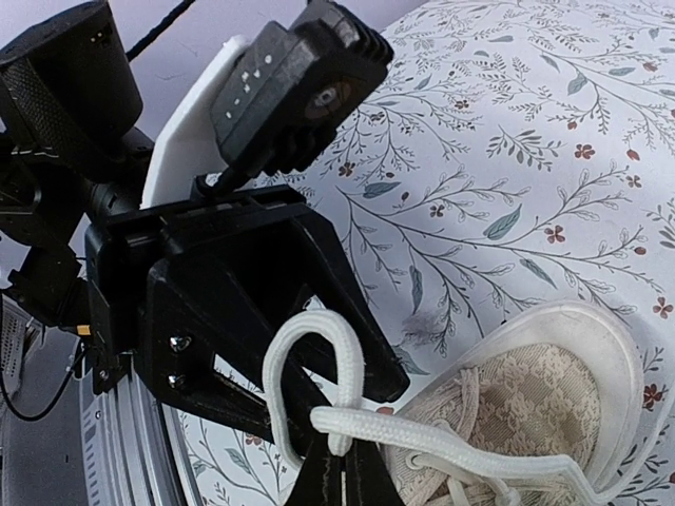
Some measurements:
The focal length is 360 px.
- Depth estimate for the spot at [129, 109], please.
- 13.2 cm
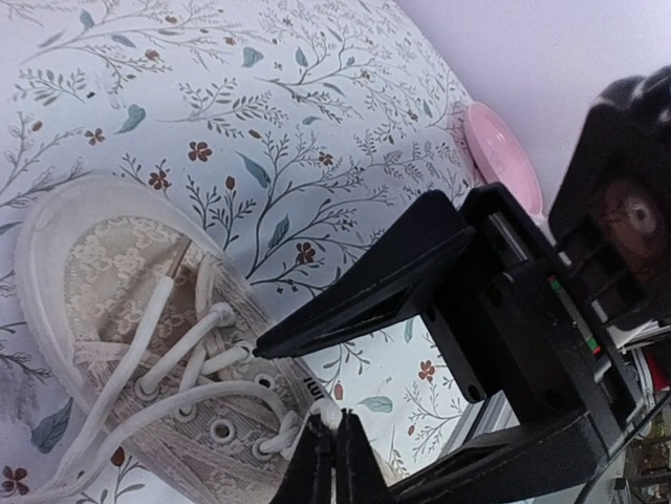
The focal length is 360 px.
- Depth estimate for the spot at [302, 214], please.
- 24.5 cm
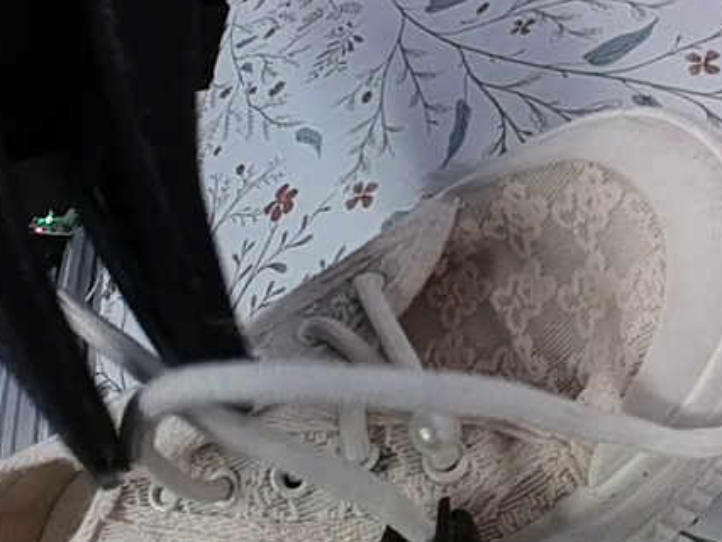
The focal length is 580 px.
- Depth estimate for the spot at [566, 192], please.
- 11.6 cm
